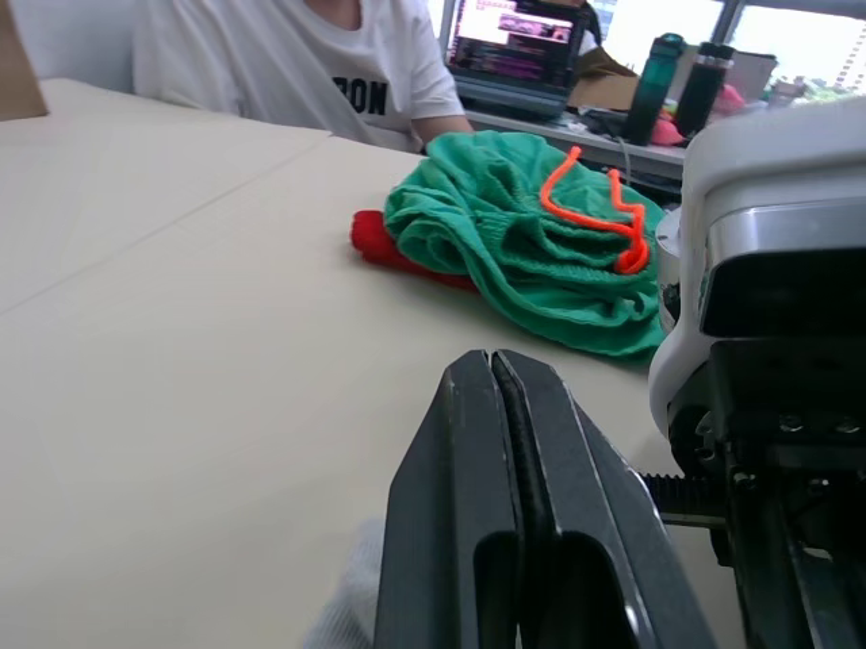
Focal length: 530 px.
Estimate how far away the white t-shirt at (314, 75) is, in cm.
81.8
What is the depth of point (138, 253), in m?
0.327
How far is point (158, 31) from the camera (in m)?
0.767
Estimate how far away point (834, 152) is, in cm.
9.0
